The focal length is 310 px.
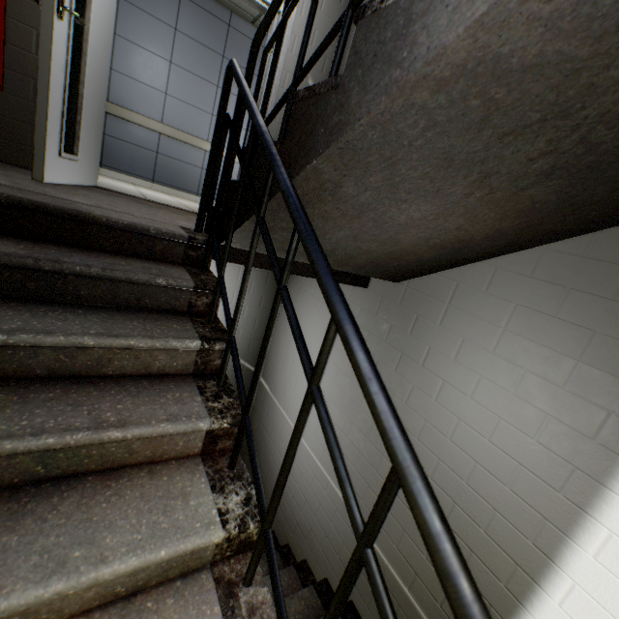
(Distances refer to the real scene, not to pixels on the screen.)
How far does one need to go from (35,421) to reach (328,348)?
2.99ft

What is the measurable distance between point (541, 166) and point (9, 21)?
3.60 m

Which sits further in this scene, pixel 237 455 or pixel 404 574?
pixel 404 574

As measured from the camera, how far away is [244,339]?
4.29m

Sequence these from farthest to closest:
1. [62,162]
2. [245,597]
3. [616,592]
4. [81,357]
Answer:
1. [62,162]
2. [616,592]
3. [81,357]
4. [245,597]

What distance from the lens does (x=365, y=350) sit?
67 centimetres

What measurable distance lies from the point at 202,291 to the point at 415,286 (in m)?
1.62

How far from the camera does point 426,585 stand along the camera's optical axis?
2.13m

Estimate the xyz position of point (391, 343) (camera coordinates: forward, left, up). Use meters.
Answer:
(2.58, -0.68, -0.29)

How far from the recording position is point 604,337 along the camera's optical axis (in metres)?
1.51

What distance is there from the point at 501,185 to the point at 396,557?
263 centimetres

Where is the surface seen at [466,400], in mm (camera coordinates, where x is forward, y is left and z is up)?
(2027, -1030, -599)

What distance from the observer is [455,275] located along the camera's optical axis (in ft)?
7.14

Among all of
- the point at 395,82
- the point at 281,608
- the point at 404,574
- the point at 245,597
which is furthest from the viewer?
the point at 404,574

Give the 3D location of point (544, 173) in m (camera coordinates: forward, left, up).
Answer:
(1.09, -0.83, 0.48)

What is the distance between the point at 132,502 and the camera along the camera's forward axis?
959 millimetres

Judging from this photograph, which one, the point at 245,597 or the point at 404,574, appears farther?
the point at 404,574

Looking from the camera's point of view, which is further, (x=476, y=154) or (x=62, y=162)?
(x=62, y=162)

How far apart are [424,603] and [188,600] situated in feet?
6.69

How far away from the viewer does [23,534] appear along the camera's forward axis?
801 millimetres

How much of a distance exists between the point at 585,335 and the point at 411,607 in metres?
2.20

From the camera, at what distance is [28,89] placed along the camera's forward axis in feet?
7.97

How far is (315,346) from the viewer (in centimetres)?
343
